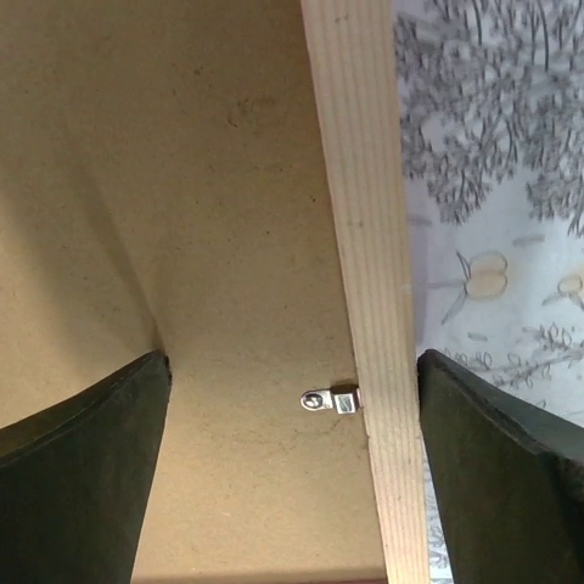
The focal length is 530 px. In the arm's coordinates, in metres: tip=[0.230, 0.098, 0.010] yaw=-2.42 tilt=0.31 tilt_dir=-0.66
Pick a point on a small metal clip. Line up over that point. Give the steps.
Small metal clip: at (338, 398)
Spot straight below the gripper: (289, 359)
Offset right in the picture ≈ 0.014 m
Offset up in the picture ≈ -0.015 m
Picture right, in the arm's axes = (cos(yaw), sin(yaw)) = (cos(-2.42), sin(-2.42)) = (-0.751, -0.661)
Picture up, in the arm's axes = (-sin(yaw), cos(yaw)) = (0.661, -0.751)
Move = offset right · picture right + offset up · picture up = 0.014 · (-0.751, -0.661) + (-0.015) · (0.661, -0.751) = (-0.020, 0.002) m
Target = tip + move = (0.230, 0.098) + (-0.020, 0.002) = (0.210, 0.100) m
Length of the move = √((-0.020)² + 0.002²) = 0.02010 m
Already lined up (within 0.02 m)? 0.02010 ≥ 0.02, so no
